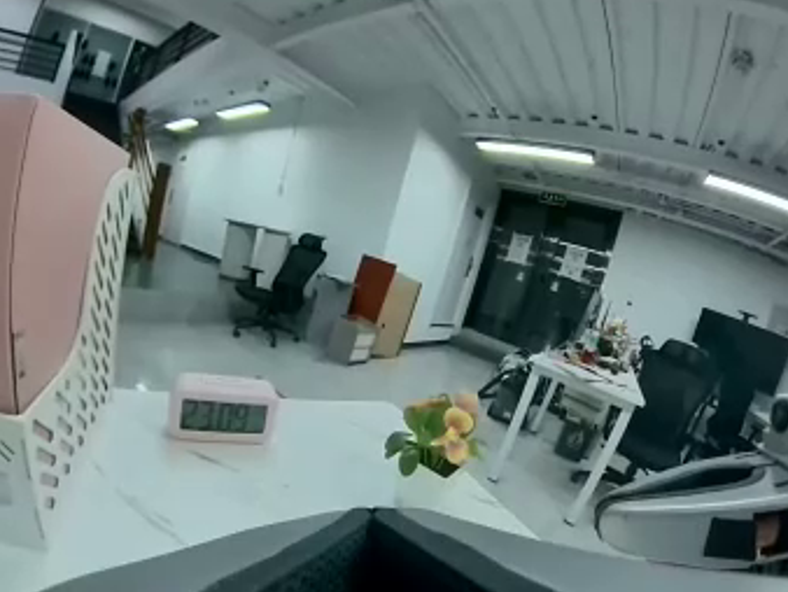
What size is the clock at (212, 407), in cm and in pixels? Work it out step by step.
Actual size ≈ 13.0 cm
Opposite edges: (172, 405), (277, 411)
Size in pixels = √((277 − 172)² + (411 − 405)²) = 105 px
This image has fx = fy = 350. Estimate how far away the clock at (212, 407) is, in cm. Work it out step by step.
Distance = focal length × actual size / size in pixels = 350 × 13.0 / 105 = 43.3 cm
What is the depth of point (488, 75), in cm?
259.6
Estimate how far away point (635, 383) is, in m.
1.860
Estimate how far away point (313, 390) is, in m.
2.430
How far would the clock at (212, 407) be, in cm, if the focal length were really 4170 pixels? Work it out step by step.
Distance = focal length × actual size / size in pixels = 4170 × 13.0 / 105 = 516.3 cm
